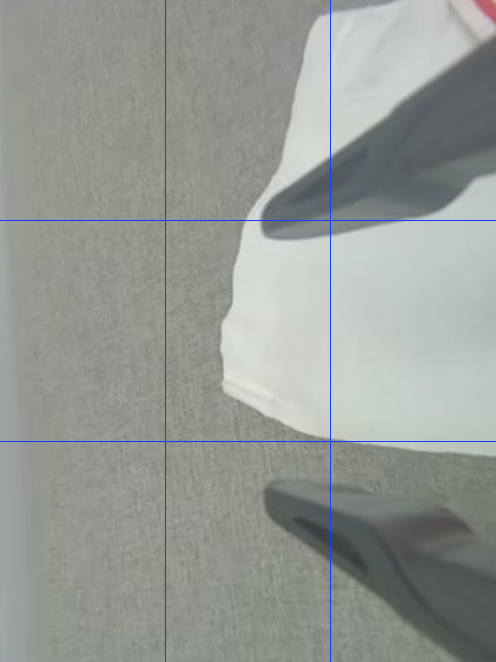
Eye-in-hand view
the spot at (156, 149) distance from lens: 10.1 inches
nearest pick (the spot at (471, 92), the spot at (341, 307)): the spot at (471, 92)
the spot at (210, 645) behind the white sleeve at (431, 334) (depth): 1.3 inches
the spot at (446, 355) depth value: 6.8 inches
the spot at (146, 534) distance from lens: 9.2 inches
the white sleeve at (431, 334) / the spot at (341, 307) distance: 1.2 inches
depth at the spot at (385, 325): 7.2 inches
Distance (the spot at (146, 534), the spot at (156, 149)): 6.1 inches
